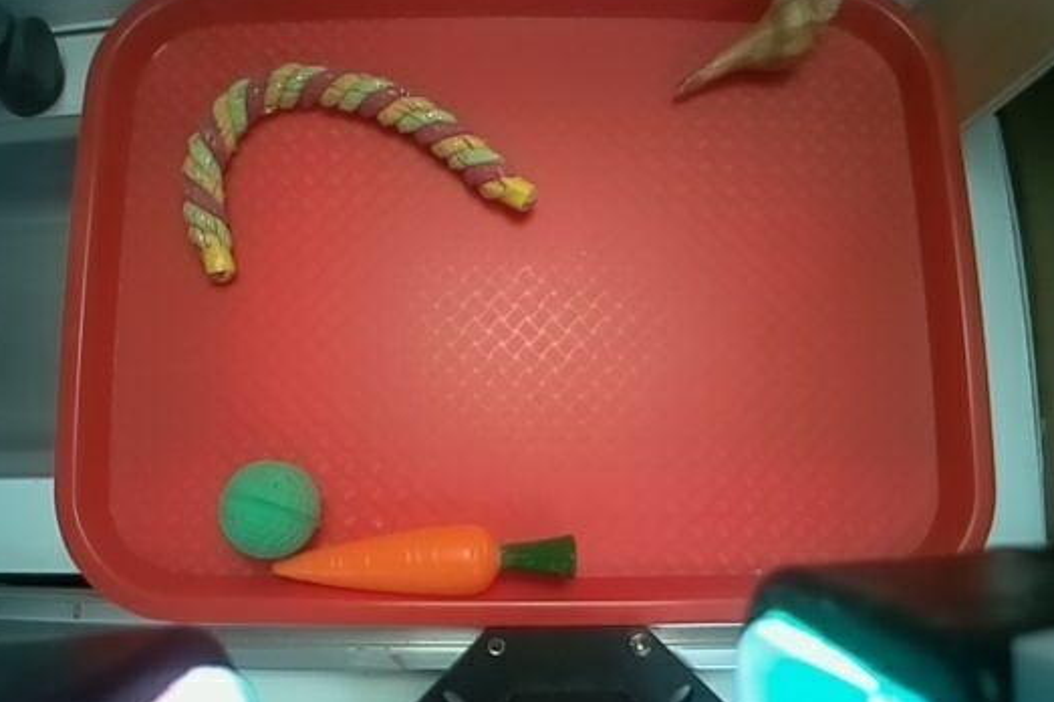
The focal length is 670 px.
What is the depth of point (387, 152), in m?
0.31
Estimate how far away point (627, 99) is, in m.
0.31
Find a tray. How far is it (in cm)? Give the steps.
Position in the image: (700, 343)
Opposite edges: (67, 296), (976, 296)
Size in the image = 976 - 67 = 909 px
Physical size ~ 41.4 cm
Distance = focal length * physical size / size in the image = 670 * 41.4 / 909 = 30.5 cm
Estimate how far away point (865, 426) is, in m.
0.30
